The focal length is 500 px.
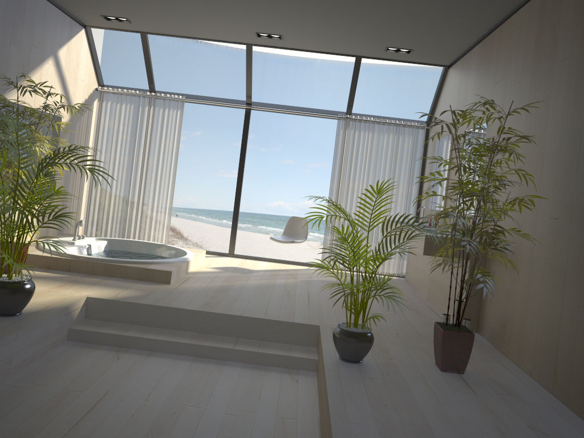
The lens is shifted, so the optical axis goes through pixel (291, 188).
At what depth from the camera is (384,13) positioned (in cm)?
472

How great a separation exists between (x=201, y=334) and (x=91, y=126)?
4.08m

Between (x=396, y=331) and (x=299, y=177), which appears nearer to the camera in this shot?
(x=396, y=331)

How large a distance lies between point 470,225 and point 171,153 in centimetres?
464

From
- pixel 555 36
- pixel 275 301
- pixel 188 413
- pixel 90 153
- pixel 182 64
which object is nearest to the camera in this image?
pixel 188 413

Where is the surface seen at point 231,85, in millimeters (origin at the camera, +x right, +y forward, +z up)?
(-2045, 17000, 3464)

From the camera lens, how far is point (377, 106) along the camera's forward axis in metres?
16.9

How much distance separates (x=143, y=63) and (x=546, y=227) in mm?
14737

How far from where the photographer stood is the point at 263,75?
17157 mm

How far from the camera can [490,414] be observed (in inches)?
101

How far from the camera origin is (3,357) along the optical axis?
287 cm

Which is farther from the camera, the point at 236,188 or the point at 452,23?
the point at 236,188

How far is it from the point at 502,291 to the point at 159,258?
152 inches

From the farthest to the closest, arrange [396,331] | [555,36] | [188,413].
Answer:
[396,331] → [555,36] → [188,413]

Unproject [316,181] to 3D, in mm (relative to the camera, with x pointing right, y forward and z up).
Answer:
(823, 17150, 259)

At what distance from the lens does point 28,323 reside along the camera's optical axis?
316 cm

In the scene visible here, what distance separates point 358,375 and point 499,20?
342cm

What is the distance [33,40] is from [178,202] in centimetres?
1162

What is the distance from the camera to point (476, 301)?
4.27m

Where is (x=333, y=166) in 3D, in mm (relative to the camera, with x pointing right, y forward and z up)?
(558, 6810, 303)

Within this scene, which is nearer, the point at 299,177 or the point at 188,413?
the point at 188,413

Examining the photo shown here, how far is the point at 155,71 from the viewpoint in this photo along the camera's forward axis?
1613cm

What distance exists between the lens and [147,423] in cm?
261
